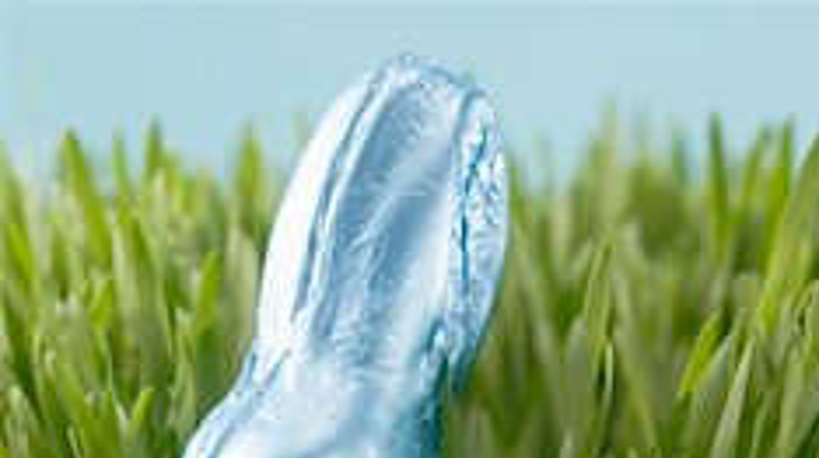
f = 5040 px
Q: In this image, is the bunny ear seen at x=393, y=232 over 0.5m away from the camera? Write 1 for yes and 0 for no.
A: 1
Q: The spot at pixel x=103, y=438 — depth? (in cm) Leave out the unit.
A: 78.2
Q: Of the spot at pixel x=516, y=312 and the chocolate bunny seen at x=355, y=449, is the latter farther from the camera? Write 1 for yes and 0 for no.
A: 0
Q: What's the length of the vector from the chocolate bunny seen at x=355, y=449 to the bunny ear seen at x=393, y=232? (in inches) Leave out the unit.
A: 1.4
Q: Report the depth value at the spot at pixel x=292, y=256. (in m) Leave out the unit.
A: 0.792
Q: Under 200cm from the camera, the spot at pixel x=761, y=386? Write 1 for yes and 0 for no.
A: 1
